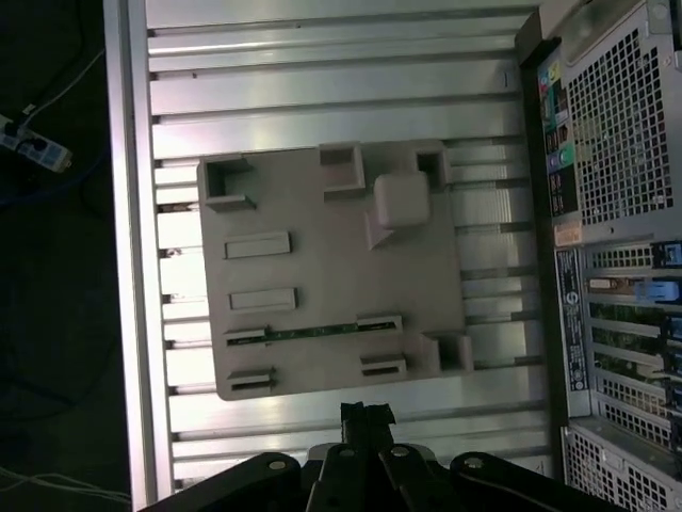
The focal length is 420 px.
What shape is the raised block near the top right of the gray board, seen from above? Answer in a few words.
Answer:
A square with rounded corners
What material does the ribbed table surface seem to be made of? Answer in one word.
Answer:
Metal
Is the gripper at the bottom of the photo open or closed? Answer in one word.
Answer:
Closed
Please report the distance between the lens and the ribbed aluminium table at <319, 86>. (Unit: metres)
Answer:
0.377 m
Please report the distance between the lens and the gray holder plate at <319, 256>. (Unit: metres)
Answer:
0.363 m
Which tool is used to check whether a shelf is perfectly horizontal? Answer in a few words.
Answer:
A spirit level
